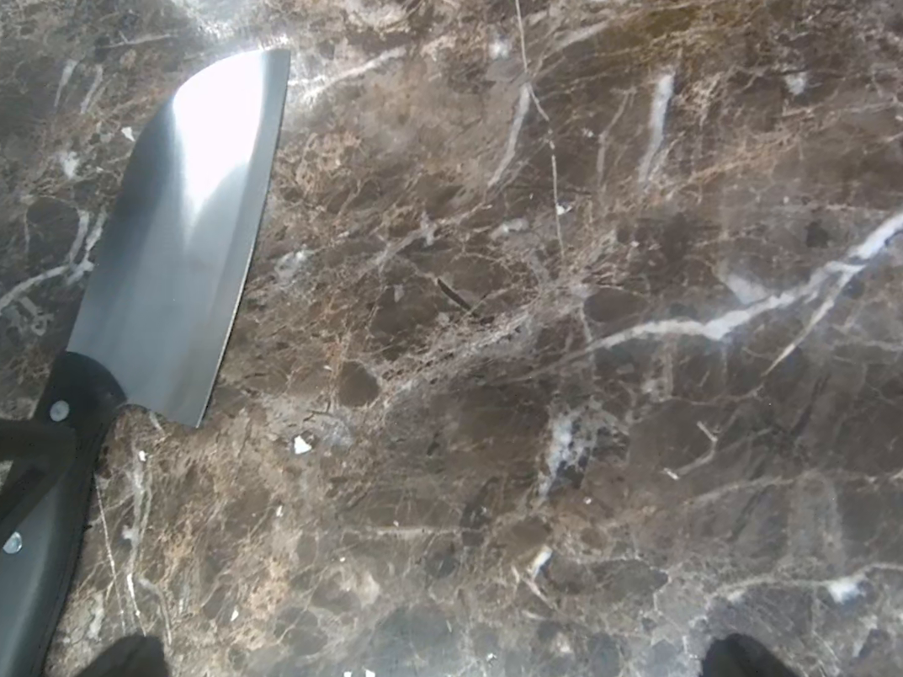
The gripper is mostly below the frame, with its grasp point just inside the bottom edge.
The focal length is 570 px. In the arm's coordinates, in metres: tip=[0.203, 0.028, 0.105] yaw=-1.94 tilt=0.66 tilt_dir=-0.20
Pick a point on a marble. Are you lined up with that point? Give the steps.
Marble: pixel (745, 298)
Where the gripper would land if lowered vertically: (465, 548)
Error right in the image ≈ 0.099 m
Error up in the image ≈ 0.081 m
Image right, in the arm's axes = (cos(yaw), sin(yaw)) = (cos(-1.94), sin(-1.94)) = (-0.361, -0.933)
Image up, in the arm's axes = (-sin(yaw), cos(yaw)) = (0.933, -0.361)
Move = error right × image right + error up × image up = 0.099 × (-0.361, -0.933) + 0.081 × (0.933, -0.361) = (0.040, -0.122) m
Target = tip + move = (0.203, 0.028) + (0.040, -0.122) = (0.243, -0.094) m
Length of the move = √(0.040² + (-0.122)²) = 0.128 m
Lined up (within 0.02 m)? 0.128 ≥ 0.02, so no
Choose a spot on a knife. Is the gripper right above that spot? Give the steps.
Knife: pixel (161, 298)
Where the gripper would land if lowered vertically: (465, 548)
Error right in the image ≈ -0.126 m
Error up in the image ≈ 0.087 m
Image right, in the arm's axes = (cos(yaw), sin(yaw)) = (cos(-1.94), sin(-1.94)) = (-0.361, -0.933)
Image up, in the arm's axes = (-sin(yaw), cos(yaw)) = (0.933, -0.361)
Move = error right × image right + error up × image up = -0.126 × (-0.361, -0.933) + 0.087 × (0.933, -0.361) = (0.127, 0.086) m
Target = tip + move = (0.203, 0.028) + (0.127, 0.086) = (0.330, 0.114) m
Length of the move = √(0.127² + 0.086²) = 0.153 m
Lined up (within 0.02 m)? 0.153 ≥ 0.02, so no
